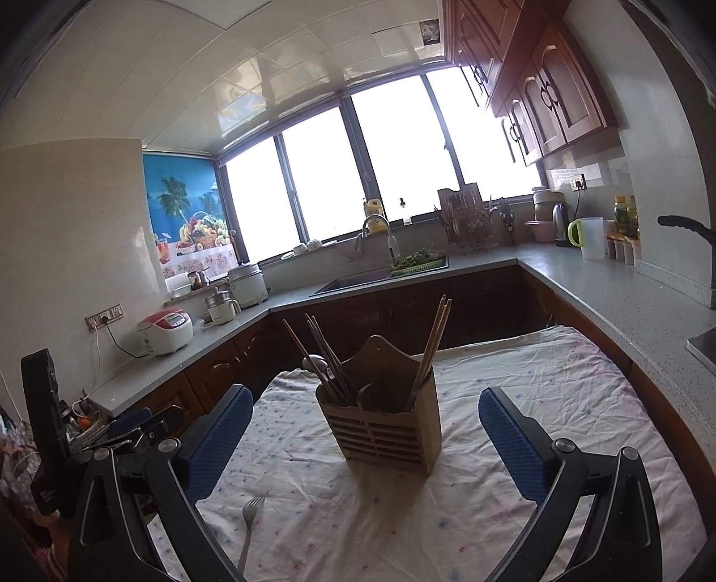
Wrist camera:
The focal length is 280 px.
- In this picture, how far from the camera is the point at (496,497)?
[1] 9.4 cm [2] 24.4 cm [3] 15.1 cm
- [2]
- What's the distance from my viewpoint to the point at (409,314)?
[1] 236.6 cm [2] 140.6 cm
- [2]
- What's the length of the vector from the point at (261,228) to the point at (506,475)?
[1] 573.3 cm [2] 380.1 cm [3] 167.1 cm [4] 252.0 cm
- [4]
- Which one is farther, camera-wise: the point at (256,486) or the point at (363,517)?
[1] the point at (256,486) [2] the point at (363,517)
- [1]
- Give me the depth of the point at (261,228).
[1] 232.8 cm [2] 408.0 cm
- [1]
